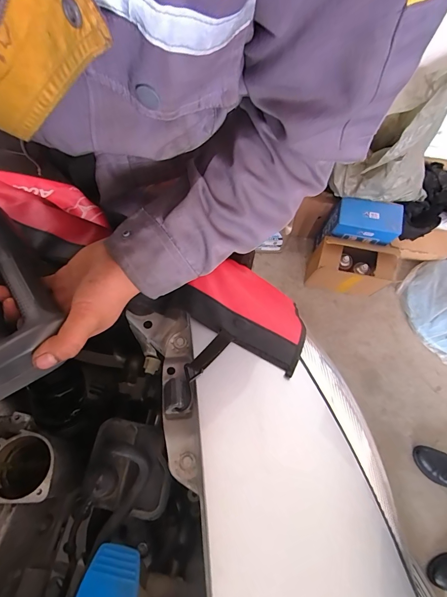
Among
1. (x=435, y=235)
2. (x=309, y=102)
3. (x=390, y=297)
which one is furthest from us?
(x=390, y=297)

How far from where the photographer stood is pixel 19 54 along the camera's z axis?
0.184 metres

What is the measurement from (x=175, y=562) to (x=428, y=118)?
3.771 feet

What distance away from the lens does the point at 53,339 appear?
268mm

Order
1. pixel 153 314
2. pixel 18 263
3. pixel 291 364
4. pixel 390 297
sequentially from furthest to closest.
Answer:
pixel 390 297, pixel 153 314, pixel 291 364, pixel 18 263

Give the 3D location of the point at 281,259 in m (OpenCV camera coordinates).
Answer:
(0.254, -0.165, 1.458)

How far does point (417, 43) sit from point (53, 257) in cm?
44.5

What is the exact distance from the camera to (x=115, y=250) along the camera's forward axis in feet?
0.997

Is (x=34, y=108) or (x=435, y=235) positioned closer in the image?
(x=34, y=108)

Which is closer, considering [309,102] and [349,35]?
[349,35]

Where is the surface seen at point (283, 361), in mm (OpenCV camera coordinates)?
(69, 74, 381)

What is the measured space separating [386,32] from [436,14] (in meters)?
0.031

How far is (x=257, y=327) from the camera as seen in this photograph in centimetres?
40.8

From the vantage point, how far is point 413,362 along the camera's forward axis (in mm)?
1300

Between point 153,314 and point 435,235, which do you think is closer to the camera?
point 153,314

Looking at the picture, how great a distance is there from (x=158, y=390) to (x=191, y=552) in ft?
0.833

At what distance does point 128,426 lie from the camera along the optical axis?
1.287 ft

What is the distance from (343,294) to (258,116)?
1199mm

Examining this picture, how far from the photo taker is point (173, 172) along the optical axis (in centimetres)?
39.0

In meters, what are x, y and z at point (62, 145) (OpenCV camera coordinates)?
(-0.130, -0.123, 0.266)

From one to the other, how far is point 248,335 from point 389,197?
3.405 feet

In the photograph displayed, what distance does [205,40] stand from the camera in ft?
0.556

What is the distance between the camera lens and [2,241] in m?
0.341
